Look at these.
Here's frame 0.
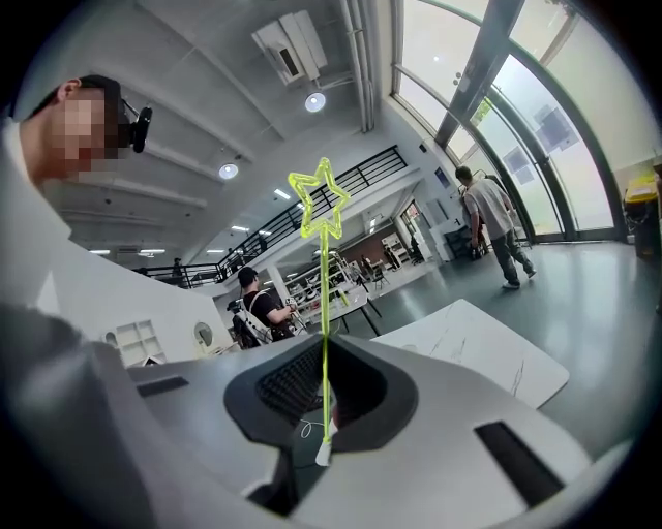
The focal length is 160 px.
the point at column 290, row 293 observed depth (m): 5.07
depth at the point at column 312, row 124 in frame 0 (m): 4.29
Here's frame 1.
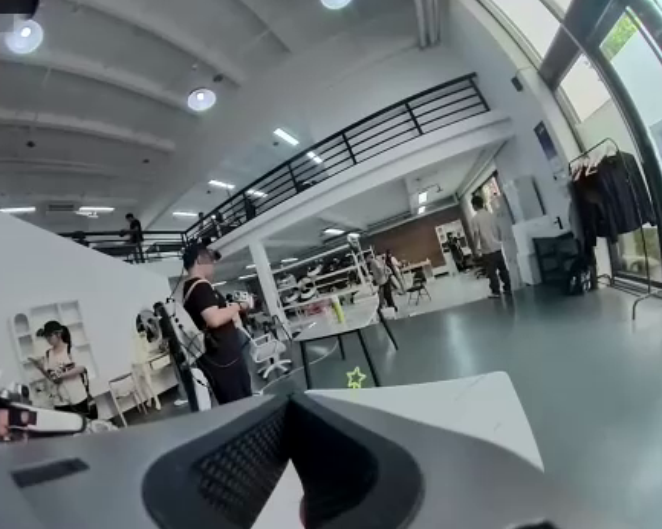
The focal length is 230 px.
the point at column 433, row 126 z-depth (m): 3.78
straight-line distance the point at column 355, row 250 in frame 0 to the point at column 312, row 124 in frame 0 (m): 5.18
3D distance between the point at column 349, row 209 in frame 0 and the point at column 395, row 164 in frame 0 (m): 2.01
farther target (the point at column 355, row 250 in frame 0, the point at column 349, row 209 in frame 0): point at column 355, row 250 in frame 0
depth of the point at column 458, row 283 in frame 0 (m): 2.39
